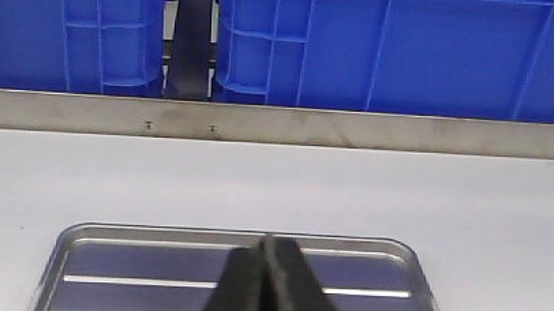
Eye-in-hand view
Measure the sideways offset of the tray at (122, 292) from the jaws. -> 83 mm to the left.
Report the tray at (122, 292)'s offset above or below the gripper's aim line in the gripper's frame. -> 174 mm down.
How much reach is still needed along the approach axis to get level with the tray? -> 243 mm.
